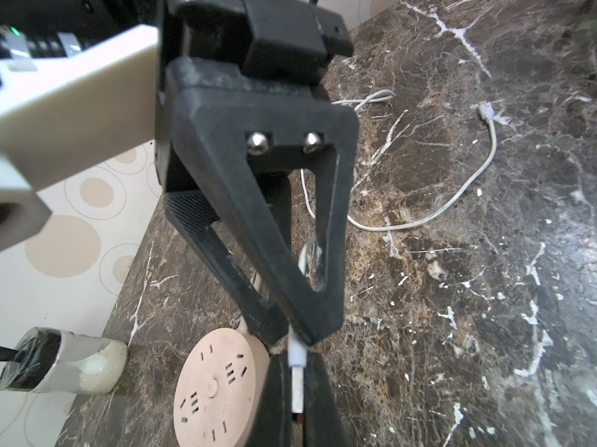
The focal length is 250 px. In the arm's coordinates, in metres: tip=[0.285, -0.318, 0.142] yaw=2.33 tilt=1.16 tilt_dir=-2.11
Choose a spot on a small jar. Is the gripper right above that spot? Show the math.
Small jar: at (63, 360)
Where the gripper would land: (388, 386)
Gap right in the image ≈ -0.358 m
Gap up in the image ≈ 0.031 m
Image right, in the arm's axes = (cos(yaw), sin(yaw)) = (cos(2.33), sin(2.33)) = (-0.688, 0.725)
Image up, in the arm's axes = (-sin(yaw), cos(yaw)) = (-0.725, -0.688)
Move = gap right × image right + gap up × image up = -0.358 × (-0.688, 0.725) + 0.031 × (-0.725, -0.688) = (0.224, -0.281) m
Goal = tip + move = (0.285, -0.318) + (0.224, -0.281) = (0.509, -0.599) m
Length of the move = √(0.224² + (-0.281)²) = 0.359 m
Lined up (within 0.02 m)? 0.359 ≥ 0.02, so no
